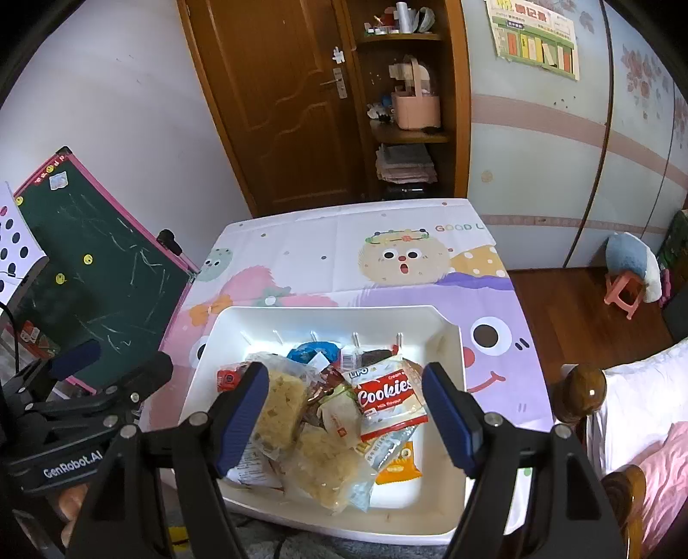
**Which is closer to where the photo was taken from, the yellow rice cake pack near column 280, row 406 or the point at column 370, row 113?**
yellow rice cake pack near column 280, row 406

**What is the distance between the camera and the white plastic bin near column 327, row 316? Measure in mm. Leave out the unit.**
335

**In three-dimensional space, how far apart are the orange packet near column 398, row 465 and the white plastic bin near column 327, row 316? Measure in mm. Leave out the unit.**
200

